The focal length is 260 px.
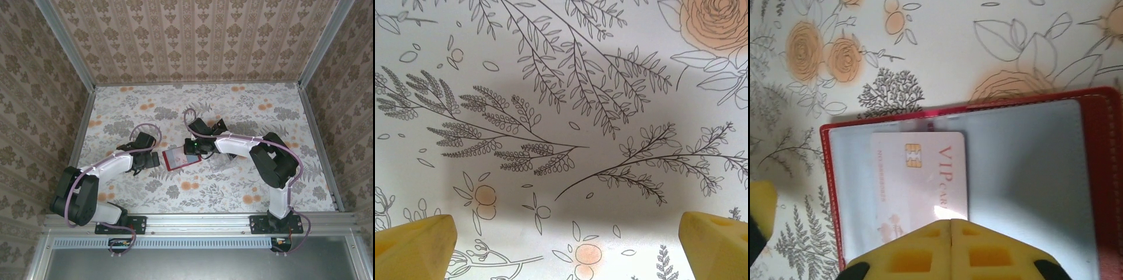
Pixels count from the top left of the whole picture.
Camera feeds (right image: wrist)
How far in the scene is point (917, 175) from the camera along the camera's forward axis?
13.7 cm

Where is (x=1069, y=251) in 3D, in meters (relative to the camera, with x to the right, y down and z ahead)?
(0.054, 0.045, 0.104)

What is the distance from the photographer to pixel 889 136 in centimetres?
14.4

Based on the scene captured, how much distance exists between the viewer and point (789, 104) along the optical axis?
7.58 inches

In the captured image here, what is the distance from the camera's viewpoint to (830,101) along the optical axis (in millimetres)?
169

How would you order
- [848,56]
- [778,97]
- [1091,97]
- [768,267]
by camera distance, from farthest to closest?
1. [768,267]
2. [778,97]
3. [848,56]
4. [1091,97]

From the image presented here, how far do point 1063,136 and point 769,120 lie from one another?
0.21m

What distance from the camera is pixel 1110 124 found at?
91mm

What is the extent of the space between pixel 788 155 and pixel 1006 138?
6.62 inches

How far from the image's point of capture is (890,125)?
143 millimetres

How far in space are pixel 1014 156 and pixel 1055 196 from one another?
2.2cm

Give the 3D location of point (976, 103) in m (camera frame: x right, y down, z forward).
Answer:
(0.018, -0.016, 0.117)

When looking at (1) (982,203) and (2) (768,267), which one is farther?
(2) (768,267)

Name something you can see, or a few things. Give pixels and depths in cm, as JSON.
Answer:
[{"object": "pale credit card", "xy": [922, 175], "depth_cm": 13.5}]

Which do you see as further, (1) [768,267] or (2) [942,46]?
(1) [768,267]

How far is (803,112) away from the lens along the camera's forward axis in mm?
185

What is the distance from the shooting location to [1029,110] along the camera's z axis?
10.5cm

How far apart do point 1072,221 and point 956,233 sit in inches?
2.09
